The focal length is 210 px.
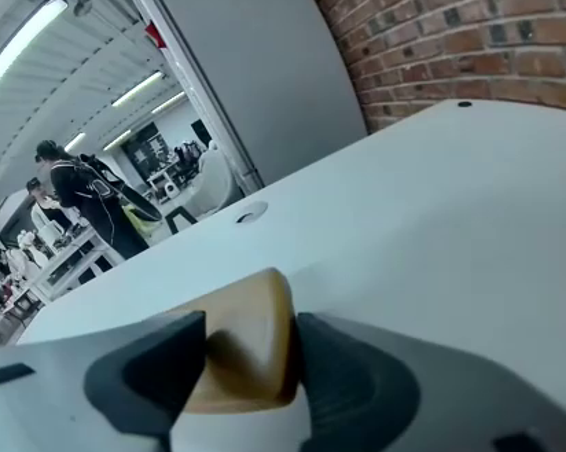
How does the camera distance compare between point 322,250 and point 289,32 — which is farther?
point 289,32

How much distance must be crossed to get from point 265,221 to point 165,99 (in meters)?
4.85

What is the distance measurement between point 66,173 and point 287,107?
165.8cm

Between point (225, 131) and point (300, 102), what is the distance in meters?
0.29

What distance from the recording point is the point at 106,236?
131.9 centimetres

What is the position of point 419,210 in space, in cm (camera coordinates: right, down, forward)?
(12.5, -1.2, 17.7)

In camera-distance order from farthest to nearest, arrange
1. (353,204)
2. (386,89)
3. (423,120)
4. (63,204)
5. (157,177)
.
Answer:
1. (157,177)
2. (63,204)
3. (386,89)
4. (423,120)
5. (353,204)

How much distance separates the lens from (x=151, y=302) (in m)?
0.22

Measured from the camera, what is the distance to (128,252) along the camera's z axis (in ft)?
4.80

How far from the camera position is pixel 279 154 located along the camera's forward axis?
2.451 ft

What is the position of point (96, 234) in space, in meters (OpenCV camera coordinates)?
(-1.652, 0.104, 1.424)

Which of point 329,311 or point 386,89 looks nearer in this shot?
point 329,311

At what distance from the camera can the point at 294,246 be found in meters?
0.21

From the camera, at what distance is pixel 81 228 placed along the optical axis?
4.462ft

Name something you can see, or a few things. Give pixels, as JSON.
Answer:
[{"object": "amber calculator", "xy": [249, 340]}]

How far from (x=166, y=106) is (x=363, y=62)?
15.097ft

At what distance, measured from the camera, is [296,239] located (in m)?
0.22

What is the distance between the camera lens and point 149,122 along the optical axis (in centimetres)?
367.6
